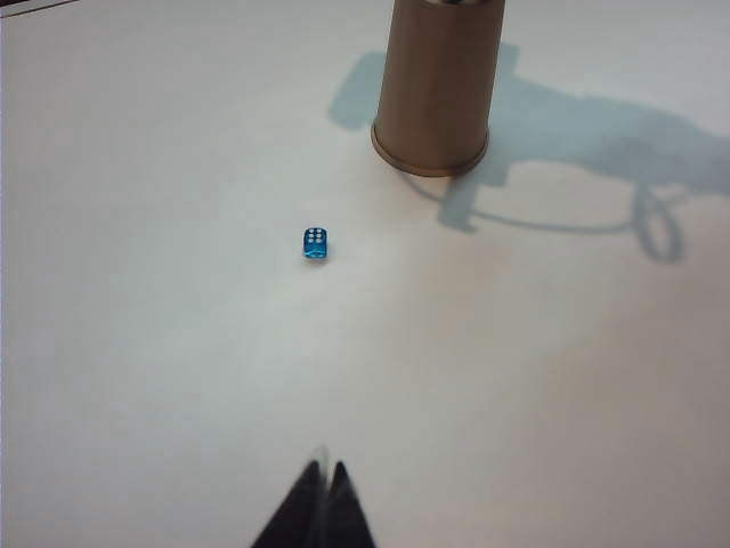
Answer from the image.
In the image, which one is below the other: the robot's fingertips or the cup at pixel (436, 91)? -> In the image, the robot's fingertips are below the cup at pixel (436, 91).
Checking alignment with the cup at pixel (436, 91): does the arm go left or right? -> My answer: right.
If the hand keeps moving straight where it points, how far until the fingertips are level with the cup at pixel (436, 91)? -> 21.2 cm forward.
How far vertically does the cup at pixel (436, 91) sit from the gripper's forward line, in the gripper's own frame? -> Shift 3.3 cm up to line up.
